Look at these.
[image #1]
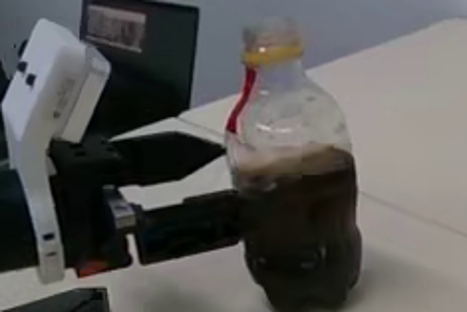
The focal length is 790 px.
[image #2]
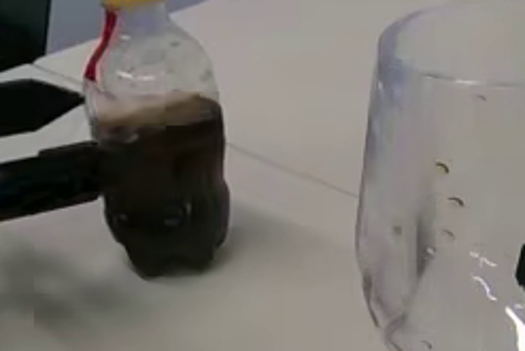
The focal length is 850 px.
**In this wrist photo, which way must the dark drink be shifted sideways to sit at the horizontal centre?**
Right

